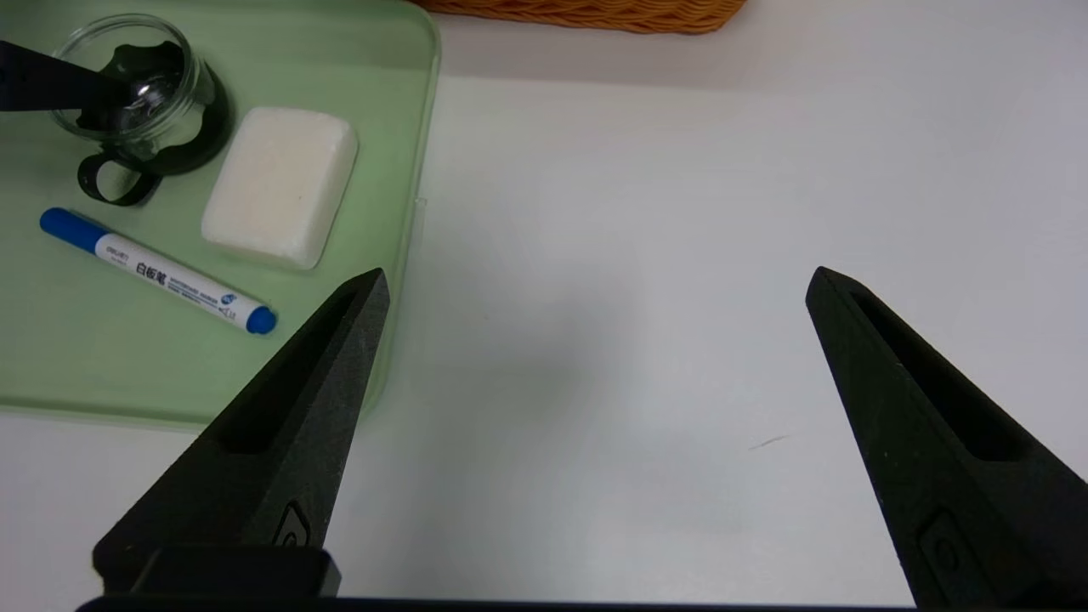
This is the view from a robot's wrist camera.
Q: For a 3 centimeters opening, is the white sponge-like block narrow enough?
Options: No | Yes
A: No
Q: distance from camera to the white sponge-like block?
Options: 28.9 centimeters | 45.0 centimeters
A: 28.9 centimeters
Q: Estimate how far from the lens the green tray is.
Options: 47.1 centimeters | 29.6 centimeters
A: 29.6 centimeters
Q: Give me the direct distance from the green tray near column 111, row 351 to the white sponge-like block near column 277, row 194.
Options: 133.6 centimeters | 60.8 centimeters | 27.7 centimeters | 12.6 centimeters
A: 12.6 centimeters
